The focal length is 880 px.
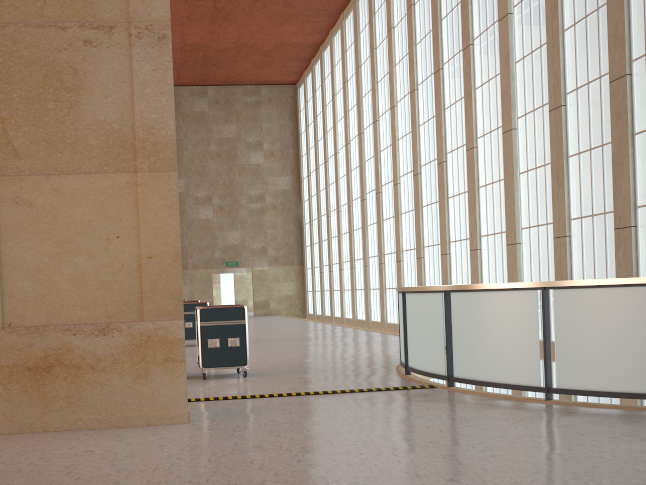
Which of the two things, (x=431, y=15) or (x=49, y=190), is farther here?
(x=431, y=15)

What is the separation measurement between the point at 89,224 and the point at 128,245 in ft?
1.98

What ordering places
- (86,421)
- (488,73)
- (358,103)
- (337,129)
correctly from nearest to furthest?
(86,421), (488,73), (358,103), (337,129)

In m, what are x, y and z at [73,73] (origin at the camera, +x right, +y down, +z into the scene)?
(-3.43, -2.32, 12.18)

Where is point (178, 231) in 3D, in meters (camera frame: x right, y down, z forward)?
(-2.02, -0.15, 12.29)

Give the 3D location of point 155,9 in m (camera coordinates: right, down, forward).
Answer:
(-2.33, -3.21, 12.42)

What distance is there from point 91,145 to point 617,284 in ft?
24.4

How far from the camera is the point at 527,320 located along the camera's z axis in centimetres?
1342

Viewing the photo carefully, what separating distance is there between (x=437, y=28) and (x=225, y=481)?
28.9 metres

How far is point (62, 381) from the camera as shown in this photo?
11866 mm

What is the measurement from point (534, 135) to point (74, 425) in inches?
723

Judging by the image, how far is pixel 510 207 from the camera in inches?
1103

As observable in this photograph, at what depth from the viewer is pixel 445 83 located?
34.3 meters

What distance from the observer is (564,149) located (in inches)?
962

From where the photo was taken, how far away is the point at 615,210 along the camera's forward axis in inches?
857

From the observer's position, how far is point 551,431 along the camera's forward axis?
10478 millimetres

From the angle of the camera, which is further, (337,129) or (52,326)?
(337,129)

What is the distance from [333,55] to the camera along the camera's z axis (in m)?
54.1

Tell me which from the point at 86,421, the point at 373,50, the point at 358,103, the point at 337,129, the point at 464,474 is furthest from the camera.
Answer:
the point at 337,129

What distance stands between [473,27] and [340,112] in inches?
879

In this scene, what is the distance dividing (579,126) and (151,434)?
1635 cm

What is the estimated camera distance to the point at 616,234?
2173 cm

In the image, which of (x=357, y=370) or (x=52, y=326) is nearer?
(x=52, y=326)
